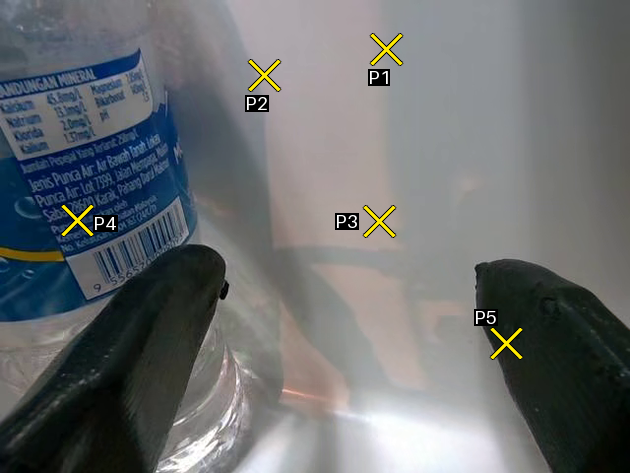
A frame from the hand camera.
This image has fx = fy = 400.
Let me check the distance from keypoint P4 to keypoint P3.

Roughly 8.0 centimeters.

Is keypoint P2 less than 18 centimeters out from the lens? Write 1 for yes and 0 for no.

1

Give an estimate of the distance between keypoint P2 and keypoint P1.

That's roughly 3.3 centimeters.

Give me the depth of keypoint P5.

About 8.6 centimeters from the camera.

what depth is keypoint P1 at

Roughly 9.5 centimeters from the viewpoint.

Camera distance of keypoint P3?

Approximately 12.2 centimeters.

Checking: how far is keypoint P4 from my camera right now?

The depth is 7.8 centimeters.

